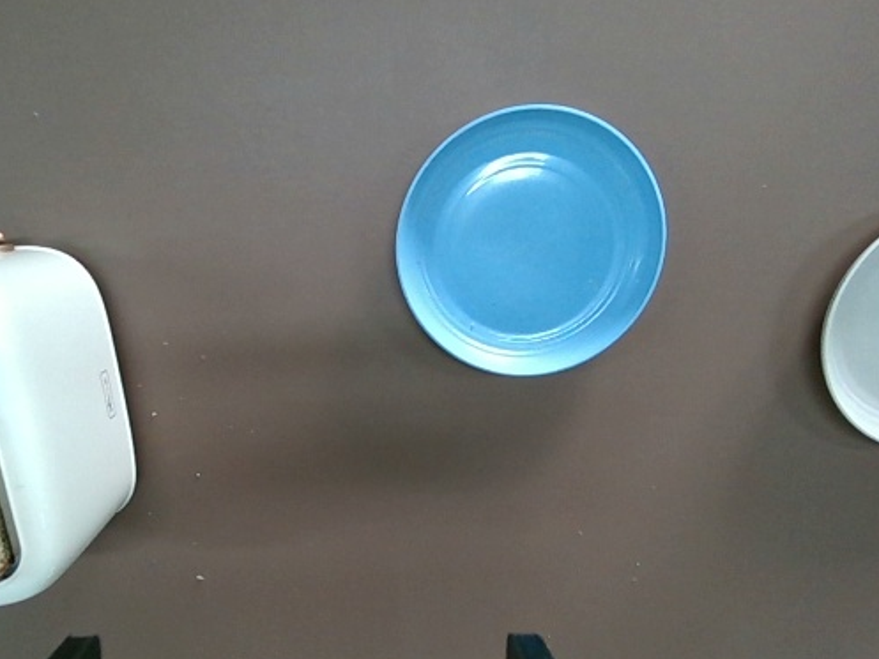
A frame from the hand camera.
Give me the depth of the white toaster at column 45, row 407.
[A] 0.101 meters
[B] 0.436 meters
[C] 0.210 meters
B

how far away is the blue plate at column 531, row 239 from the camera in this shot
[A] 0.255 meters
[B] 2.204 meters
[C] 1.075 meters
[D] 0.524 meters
D

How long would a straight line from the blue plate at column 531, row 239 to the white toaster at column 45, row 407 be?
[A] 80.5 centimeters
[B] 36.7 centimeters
B

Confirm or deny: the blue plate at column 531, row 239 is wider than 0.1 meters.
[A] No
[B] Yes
B

